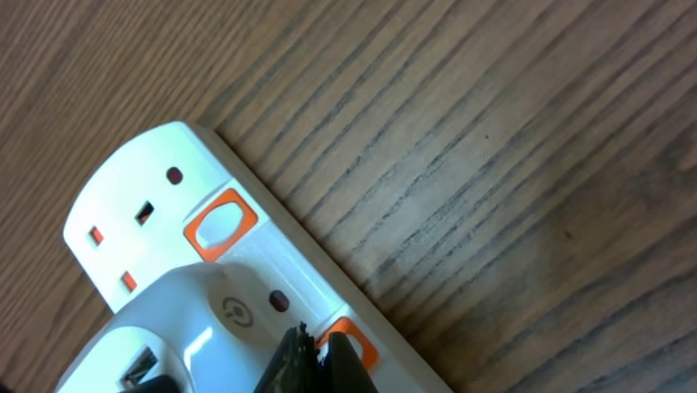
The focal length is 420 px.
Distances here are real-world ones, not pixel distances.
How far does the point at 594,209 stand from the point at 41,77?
9.18 inches

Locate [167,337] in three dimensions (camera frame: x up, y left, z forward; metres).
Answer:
(-0.032, 0.041, 0.093)

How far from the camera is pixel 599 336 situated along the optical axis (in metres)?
0.12

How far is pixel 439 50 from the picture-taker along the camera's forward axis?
0.438ft

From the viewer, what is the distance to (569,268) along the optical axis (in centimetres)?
12.1

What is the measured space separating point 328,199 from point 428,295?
0.04 metres

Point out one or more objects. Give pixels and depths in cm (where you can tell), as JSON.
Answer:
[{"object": "small orange switch", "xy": [364, 347]}, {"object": "white block", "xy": [159, 354], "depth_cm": 9.3}]

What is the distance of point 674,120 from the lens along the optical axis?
11.4 cm

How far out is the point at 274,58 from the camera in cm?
15.2

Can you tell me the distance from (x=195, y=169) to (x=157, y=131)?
0.067 feet

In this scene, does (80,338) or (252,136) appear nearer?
(252,136)

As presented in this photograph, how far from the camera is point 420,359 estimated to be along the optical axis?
128mm

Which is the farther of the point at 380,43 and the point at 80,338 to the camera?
the point at 80,338

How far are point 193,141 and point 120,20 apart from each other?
0.08m

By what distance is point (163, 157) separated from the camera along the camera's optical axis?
137mm

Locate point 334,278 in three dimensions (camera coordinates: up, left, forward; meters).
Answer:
(-0.025, 0.004, 0.130)

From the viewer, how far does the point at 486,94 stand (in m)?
0.13

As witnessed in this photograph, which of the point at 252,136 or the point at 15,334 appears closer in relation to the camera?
the point at 252,136
